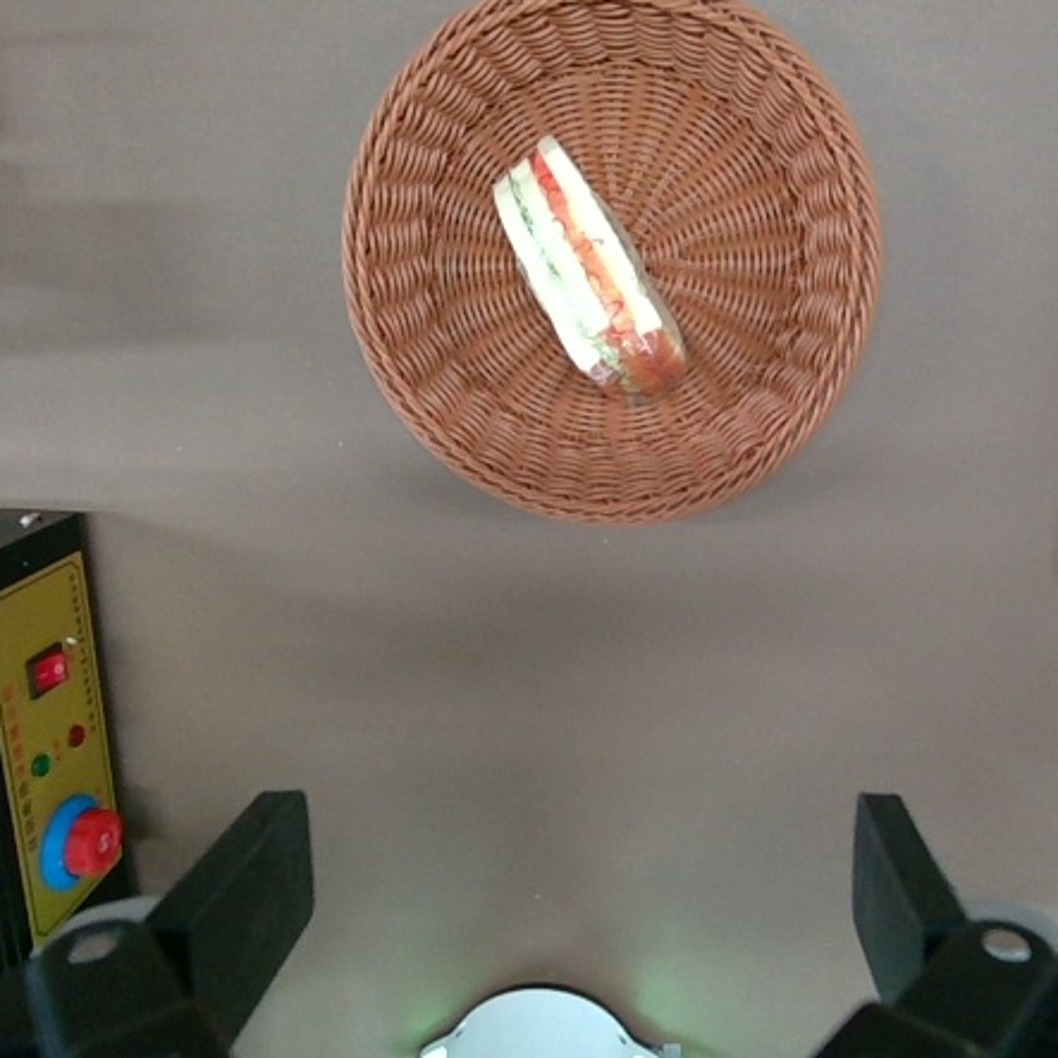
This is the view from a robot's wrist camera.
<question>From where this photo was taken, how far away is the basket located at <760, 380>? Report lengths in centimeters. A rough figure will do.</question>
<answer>56</answer>
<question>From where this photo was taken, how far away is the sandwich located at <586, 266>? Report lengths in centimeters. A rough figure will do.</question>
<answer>46</answer>
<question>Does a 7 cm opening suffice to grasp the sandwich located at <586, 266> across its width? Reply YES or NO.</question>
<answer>YES</answer>
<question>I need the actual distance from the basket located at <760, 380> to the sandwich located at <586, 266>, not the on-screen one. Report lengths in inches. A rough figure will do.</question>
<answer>6</answer>
